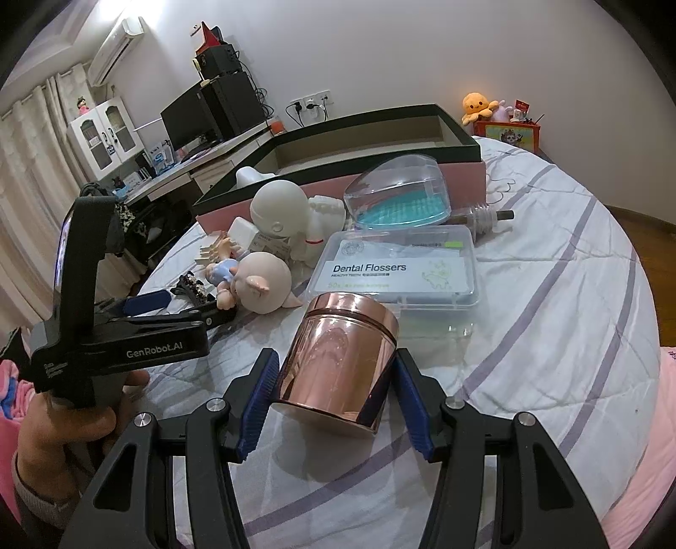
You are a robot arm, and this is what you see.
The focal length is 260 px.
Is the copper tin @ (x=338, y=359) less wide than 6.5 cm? Yes
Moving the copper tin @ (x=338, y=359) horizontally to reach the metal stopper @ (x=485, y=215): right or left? right
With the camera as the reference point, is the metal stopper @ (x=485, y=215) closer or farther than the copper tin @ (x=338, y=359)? farther
